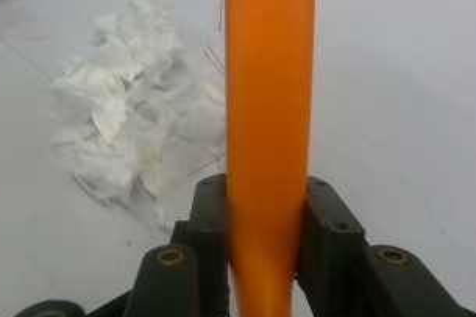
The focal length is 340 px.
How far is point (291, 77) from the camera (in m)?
0.081
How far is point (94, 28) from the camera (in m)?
0.281
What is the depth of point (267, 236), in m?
0.089
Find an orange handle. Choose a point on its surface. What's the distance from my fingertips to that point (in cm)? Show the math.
Where the fingertips would meet: pixel (257, 203), depth ≈ 11.2 cm
Orange handle: pixel (269, 21), depth ≈ 7.8 cm
Ahead = object depth − fingertip depth = 7.8 − 11.2 = -3.4 cm
Right of the fingertips ≈ 0.0 cm
Down from the fingertips ≈ -4.4 cm
Distance = √(ahead² + right² + down²) = √((-3.4)² + 0.0² + (-4.4)²) = 5.6 cm
